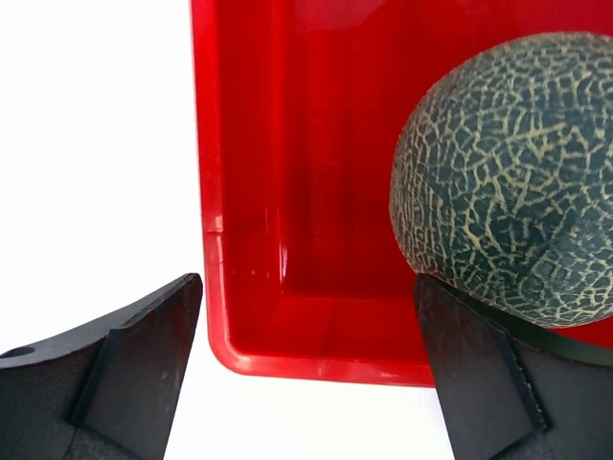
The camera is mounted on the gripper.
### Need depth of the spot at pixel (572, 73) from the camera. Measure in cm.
12 centimetres.

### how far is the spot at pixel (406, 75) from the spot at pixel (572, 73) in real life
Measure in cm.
13 centimetres.

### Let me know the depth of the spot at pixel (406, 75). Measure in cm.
23 centimetres.

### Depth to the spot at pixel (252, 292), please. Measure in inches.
9 inches.

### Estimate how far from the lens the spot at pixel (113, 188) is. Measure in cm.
28 centimetres.

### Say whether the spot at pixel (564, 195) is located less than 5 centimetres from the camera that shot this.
No.

